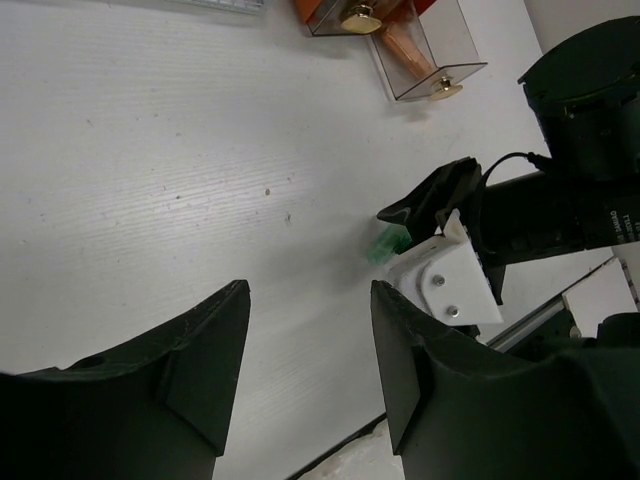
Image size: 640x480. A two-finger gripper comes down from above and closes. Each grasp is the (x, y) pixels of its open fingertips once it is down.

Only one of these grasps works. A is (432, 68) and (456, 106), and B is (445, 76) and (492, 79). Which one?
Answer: A

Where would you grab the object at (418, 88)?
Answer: [[415, 80], [468, 83]]

